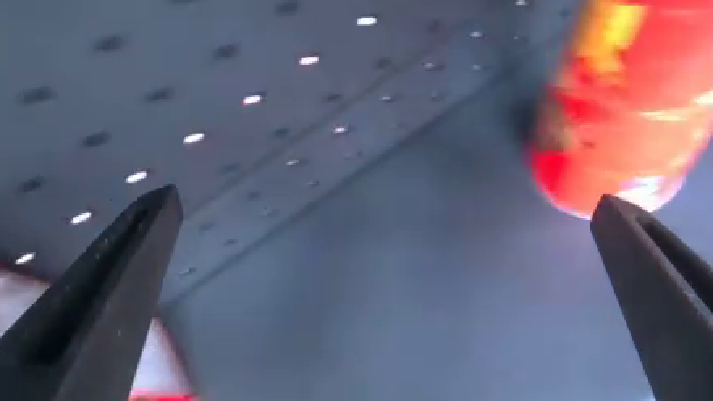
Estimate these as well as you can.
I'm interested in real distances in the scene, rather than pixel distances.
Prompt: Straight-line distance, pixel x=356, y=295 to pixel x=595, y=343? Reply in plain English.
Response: The distance is about 10.5 centimetres.

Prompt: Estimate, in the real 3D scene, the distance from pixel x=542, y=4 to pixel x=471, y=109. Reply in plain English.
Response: It's about 5.6 centimetres.

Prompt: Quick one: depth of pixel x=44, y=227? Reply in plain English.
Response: The camera is 18.3 centimetres from pixel x=44, y=227.

